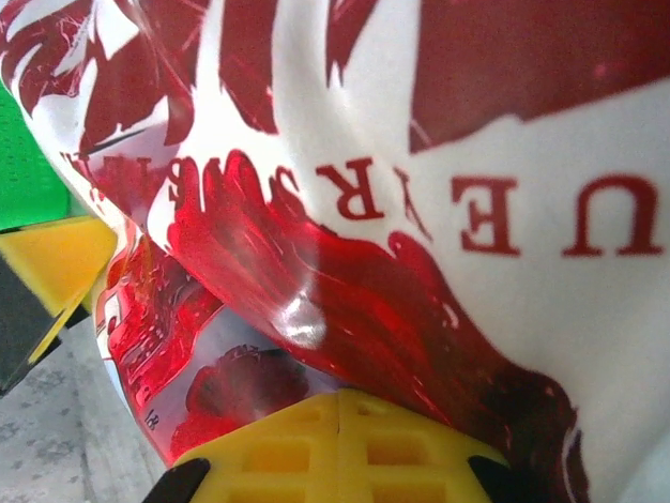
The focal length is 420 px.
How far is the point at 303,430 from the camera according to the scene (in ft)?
0.238

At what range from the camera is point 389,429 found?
0.072 m

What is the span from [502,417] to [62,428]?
30.00 inches

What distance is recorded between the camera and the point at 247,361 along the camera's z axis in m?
0.105

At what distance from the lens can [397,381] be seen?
2.96 inches

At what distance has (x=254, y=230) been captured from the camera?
0.074 m

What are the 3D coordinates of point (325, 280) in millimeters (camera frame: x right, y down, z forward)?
(-2, 5, 71)

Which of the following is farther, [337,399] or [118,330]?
[118,330]

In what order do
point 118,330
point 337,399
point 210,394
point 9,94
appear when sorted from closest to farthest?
point 337,399
point 210,394
point 118,330
point 9,94

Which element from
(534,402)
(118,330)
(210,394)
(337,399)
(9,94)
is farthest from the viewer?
(9,94)

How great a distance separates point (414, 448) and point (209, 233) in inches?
2.10

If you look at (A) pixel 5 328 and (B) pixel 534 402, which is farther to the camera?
(A) pixel 5 328

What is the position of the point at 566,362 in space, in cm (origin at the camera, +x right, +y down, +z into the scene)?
(3.2, 1.5, 5.8)

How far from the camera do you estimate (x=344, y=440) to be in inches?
2.72

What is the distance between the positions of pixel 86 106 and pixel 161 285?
0.185 ft

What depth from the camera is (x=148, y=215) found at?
0.085 m

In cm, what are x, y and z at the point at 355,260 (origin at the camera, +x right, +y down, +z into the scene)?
(0.3, 0.1, 6.7)

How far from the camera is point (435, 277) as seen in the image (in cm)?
6.2

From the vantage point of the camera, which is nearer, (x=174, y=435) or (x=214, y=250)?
(x=214, y=250)

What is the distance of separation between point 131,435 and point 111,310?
258mm

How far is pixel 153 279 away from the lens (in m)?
0.130

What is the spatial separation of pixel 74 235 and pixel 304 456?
5.57 inches

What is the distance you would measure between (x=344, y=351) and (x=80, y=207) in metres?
0.413
